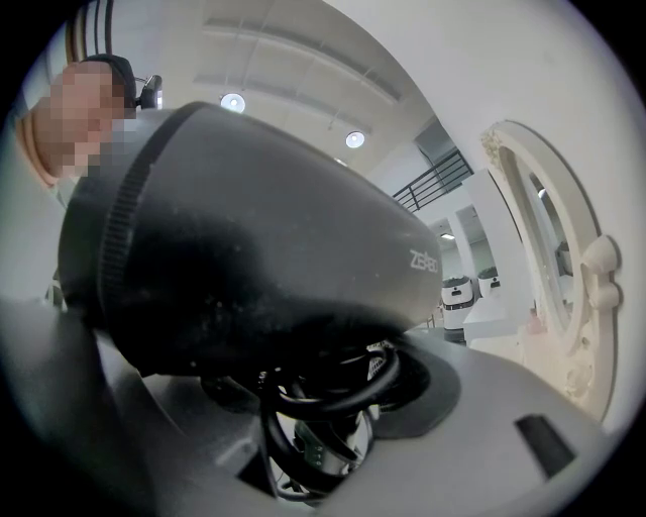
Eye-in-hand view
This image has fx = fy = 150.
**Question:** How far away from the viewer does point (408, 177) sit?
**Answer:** 372 centimetres

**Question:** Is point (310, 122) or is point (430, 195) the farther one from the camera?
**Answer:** point (310, 122)

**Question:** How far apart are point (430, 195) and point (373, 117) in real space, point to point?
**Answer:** 306 centimetres

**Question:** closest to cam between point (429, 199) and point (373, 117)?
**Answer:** point (429, 199)

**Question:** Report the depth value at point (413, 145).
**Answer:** 341 centimetres

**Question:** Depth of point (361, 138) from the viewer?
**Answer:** 354 centimetres

